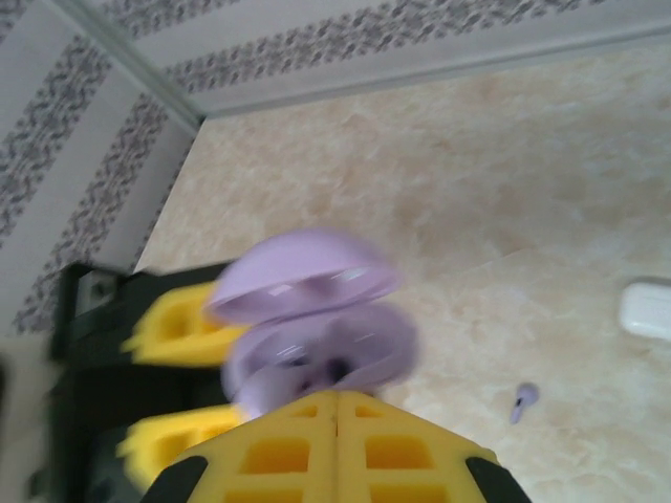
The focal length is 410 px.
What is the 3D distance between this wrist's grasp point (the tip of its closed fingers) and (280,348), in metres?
0.022

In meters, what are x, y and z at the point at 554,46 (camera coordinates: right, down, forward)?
(0.274, -0.263, 0.512)

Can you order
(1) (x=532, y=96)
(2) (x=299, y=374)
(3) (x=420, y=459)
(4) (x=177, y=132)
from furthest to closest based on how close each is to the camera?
(4) (x=177, y=132), (1) (x=532, y=96), (2) (x=299, y=374), (3) (x=420, y=459)

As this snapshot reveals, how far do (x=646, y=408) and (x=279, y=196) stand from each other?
1.622 ft

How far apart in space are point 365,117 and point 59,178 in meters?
0.510

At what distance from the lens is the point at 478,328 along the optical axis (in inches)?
15.89

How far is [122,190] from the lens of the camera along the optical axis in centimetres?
76.5

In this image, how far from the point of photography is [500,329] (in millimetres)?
394

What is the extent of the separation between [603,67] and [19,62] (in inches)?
31.53

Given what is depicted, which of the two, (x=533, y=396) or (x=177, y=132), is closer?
(x=533, y=396)

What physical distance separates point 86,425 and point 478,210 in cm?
42.4

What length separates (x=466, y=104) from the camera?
53.1 centimetres

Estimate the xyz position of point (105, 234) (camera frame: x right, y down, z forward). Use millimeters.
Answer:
(-418, -39, 743)

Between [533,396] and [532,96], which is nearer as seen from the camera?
[533,396]

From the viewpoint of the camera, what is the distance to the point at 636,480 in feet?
0.993

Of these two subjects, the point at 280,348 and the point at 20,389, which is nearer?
the point at 280,348

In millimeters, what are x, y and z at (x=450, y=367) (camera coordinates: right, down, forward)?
(111, 108, 401)

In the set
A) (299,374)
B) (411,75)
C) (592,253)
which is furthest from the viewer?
(411,75)

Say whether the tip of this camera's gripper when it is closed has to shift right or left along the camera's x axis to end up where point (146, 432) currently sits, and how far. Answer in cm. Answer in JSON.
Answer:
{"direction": "left", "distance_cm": 4.9}

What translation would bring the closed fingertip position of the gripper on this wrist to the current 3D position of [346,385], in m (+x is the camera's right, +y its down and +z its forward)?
(0.002, -0.005, 0.002)

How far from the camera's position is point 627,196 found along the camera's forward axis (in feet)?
1.284

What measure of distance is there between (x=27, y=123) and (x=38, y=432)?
68.7cm

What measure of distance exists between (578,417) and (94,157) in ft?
2.605

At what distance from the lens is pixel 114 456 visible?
111 mm

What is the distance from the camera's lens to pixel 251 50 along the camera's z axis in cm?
67.4

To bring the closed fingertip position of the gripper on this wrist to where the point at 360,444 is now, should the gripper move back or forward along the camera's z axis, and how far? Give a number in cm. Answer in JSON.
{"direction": "back", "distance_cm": 2.5}

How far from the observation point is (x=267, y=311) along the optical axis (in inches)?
4.20
